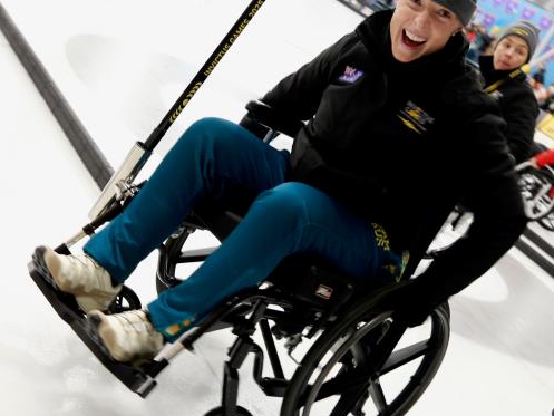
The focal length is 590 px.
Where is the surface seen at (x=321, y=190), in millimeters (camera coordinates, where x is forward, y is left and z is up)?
(1451, -110, 44)

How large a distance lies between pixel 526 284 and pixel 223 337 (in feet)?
8.75

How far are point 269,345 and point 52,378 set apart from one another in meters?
0.56

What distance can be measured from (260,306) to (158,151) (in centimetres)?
199

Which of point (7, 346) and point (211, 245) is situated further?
point (211, 245)

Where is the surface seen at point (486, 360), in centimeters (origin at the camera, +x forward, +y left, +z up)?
(276, -99, -72)

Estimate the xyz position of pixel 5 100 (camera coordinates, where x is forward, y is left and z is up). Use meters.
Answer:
(2.92, 1.29, 0.51)

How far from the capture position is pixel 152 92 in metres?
3.81

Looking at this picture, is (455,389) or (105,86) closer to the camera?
(455,389)

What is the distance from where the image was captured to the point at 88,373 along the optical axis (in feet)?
5.44

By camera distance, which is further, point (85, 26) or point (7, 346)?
point (85, 26)

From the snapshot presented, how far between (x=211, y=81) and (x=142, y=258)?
3261mm

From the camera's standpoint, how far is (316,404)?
1.96 metres

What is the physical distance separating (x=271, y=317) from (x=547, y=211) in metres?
4.14

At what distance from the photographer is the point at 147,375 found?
139 centimetres

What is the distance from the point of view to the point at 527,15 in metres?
16.6

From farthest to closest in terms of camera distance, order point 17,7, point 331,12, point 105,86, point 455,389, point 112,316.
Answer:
1. point 331,12
2. point 17,7
3. point 105,86
4. point 455,389
5. point 112,316

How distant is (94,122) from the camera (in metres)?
3.11

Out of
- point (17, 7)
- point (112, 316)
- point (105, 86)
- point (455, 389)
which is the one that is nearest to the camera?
point (112, 316)

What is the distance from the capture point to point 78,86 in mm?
3414

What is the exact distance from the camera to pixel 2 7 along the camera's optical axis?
12.9 ft

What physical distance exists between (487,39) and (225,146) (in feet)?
46.2

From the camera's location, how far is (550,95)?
13553 mm
